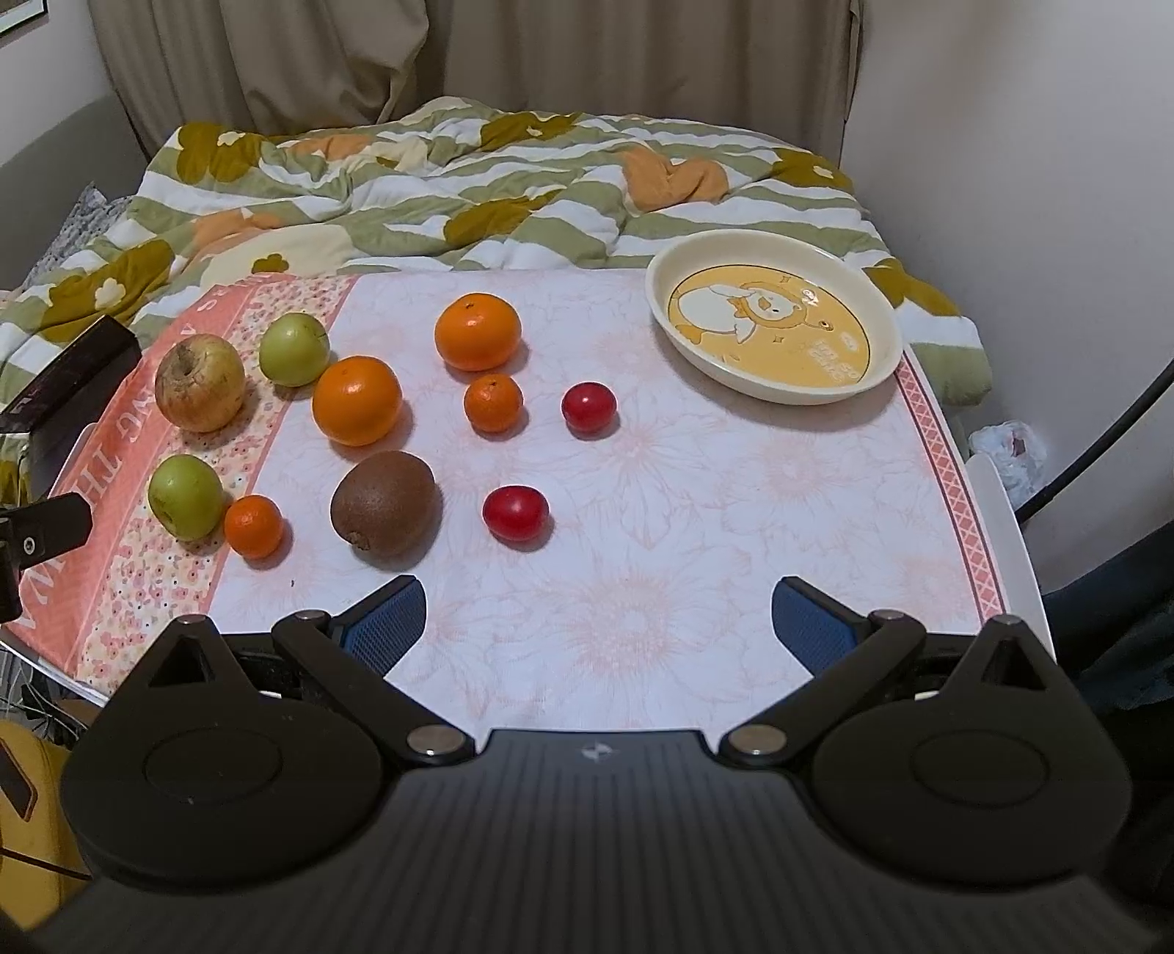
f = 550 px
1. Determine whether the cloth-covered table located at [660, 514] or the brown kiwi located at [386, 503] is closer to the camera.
The brown kiwi
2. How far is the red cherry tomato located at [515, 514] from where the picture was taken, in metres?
0.279 m
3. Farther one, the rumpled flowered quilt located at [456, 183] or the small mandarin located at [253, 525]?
The rumpled flowered quilt
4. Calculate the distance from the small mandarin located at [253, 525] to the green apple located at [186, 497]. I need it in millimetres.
52 mm
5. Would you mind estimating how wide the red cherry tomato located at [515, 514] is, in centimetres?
3.5 cm
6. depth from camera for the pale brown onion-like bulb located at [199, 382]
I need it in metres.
0.298 m
